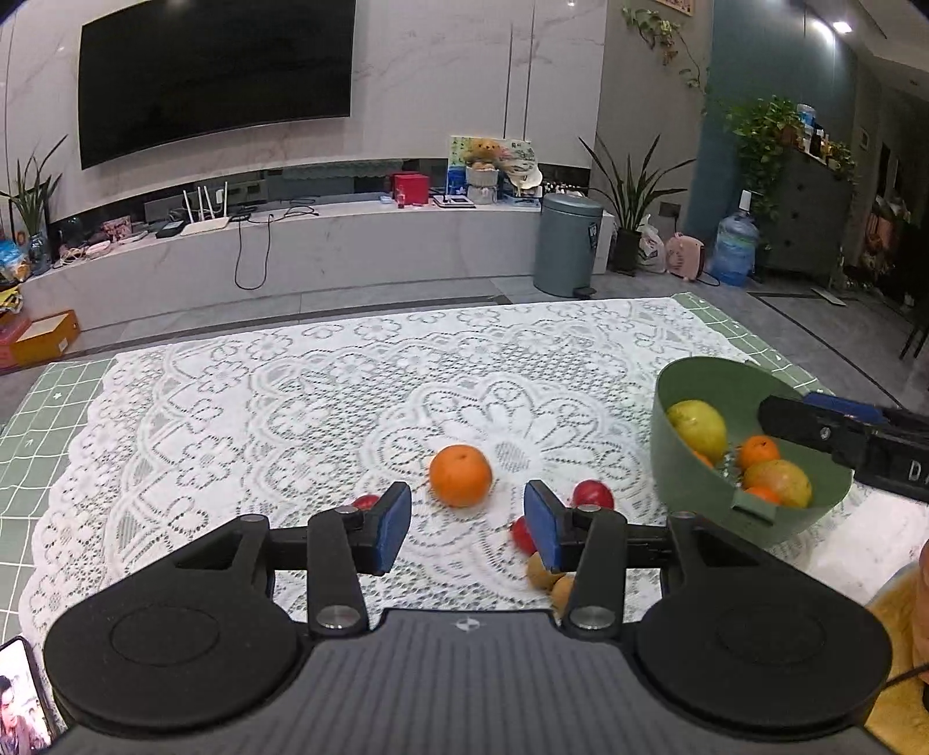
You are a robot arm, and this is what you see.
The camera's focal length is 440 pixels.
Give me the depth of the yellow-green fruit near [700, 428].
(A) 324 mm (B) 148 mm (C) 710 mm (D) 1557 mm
A

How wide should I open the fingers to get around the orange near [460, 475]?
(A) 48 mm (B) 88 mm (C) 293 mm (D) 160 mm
A

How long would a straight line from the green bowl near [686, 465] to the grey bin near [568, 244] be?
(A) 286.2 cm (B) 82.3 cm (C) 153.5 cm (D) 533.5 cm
C

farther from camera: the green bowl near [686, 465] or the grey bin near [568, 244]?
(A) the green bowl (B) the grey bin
B

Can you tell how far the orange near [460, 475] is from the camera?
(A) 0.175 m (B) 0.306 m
B

